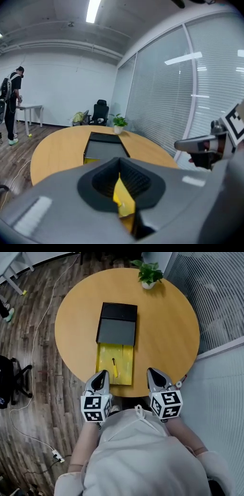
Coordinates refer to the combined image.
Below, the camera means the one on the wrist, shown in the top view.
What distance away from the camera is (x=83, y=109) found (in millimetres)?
2299

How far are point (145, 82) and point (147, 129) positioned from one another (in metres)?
0.737

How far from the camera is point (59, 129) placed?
6.309 feet

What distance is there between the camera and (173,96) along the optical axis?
64.6 centimetres

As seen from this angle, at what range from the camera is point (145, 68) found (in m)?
1.045

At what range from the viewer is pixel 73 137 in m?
0.487

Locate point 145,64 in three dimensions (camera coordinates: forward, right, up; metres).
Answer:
(1.034, 0.427, 1.008)

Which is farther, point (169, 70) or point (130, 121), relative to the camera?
point (130, 121)

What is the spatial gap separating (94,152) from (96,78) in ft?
8.687

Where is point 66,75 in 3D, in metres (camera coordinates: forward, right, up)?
(1.736, -1.817, 1.575)

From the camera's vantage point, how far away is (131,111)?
4.299 feet

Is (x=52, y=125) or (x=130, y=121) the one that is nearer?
(x=130, y=121)

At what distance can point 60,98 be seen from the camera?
6.092 feet

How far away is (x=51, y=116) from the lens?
1.843 metres

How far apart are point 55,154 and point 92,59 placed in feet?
9.835

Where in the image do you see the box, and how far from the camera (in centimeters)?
[103,145], 39.0 centimeters

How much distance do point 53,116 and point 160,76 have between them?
121.08 inches

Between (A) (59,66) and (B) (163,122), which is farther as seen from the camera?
(A) (59,66)
